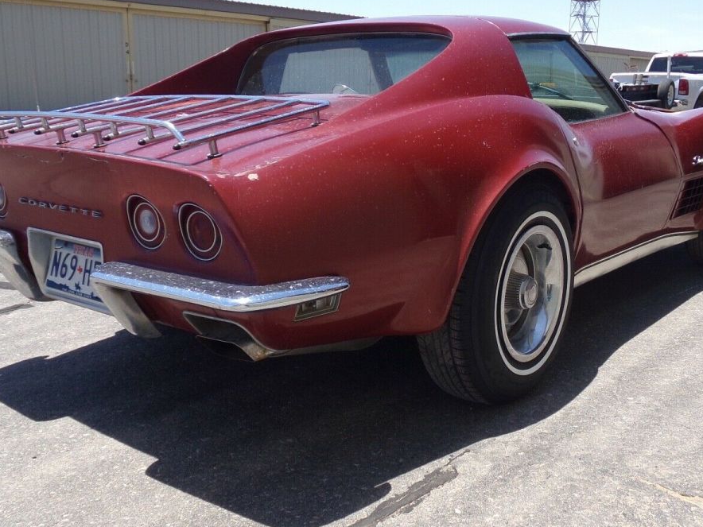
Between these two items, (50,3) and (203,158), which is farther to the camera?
(50,3)

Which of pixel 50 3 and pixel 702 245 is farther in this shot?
pixel 50 3

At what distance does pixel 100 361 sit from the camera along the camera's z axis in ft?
11.6

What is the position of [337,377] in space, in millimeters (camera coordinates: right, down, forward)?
(-54, 445, 3312)

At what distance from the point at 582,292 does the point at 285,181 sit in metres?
2.68

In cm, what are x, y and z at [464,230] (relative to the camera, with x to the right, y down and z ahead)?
(35, -10, 264)

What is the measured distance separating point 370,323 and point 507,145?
807 millimetres

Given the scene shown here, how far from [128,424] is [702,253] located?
3434mm

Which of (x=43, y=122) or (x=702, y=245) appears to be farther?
(x=702, y=245)

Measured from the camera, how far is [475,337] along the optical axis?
108 inches

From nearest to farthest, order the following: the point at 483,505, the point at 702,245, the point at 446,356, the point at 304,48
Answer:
the point at 483,505 → the point at 446,356 → the point at 304,48 → the point at 702,245

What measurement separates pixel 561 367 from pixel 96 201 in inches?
74.8

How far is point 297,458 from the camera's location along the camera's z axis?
2.64 m

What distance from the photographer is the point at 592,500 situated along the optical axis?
2.34 meters

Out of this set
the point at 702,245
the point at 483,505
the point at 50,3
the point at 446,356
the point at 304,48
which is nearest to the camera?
the point at 483,505

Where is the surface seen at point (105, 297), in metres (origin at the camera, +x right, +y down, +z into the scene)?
(-0.72, 0.10, 2.49)

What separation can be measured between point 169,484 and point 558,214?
1.65 metres

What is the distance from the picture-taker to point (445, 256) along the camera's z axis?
8.54 feet

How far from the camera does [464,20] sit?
326 cm

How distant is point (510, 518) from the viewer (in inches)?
88.6

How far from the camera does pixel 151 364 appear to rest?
3471 millimetres

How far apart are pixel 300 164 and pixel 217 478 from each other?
97cm

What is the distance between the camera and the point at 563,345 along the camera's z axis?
3637 millimetres
